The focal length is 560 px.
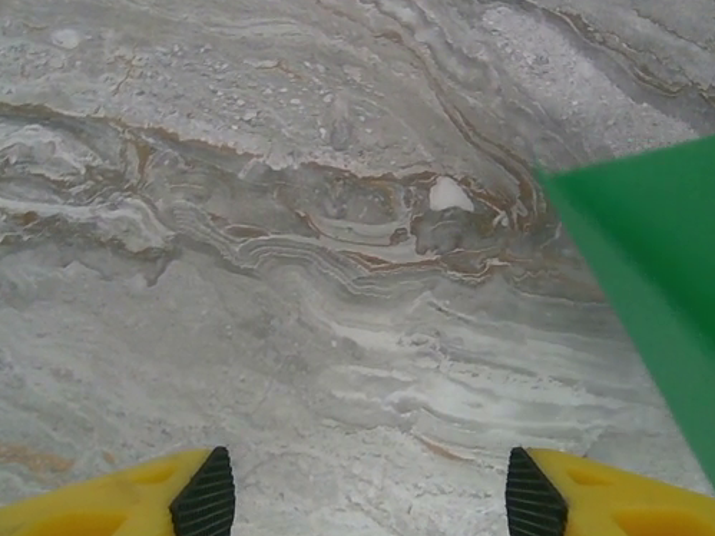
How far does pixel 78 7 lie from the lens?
0.246 meters

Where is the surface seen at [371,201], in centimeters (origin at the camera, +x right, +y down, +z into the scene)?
(0.6, -2.9, 24.9)

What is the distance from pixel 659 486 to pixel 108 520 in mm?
72

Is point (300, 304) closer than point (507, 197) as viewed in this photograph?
Yes

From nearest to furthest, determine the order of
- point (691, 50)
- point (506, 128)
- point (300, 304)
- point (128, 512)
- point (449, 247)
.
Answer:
point (128, 512)
point (300, 304)
point (449, 247)
point (506, 128)
point (691, 50)

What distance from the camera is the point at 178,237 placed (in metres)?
0.222

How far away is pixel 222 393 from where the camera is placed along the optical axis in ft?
0.675

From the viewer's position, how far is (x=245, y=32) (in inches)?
10.38

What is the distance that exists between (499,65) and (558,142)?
52 mm

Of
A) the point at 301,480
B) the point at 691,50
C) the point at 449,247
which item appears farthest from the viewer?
the point at 691,50

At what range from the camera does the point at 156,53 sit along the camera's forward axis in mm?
248

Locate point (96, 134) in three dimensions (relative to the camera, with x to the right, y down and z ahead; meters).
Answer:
(-0.106, -0.054, 0.228)

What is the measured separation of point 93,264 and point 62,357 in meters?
0.036

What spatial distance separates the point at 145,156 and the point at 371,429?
5.59 inches

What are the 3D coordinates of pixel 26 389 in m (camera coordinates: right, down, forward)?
(-0.112, 0.041, 0.190)

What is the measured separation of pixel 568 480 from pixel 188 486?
5.1 centimetres

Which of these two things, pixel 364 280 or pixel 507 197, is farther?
pixel 507 197

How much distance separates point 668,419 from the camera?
0.248 metres

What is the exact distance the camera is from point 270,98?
0.254 m

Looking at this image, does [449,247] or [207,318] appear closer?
[207,318]

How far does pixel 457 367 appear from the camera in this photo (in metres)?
0.232

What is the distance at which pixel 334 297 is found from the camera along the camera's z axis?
22.9 cm

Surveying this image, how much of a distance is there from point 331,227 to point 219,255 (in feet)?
0.158
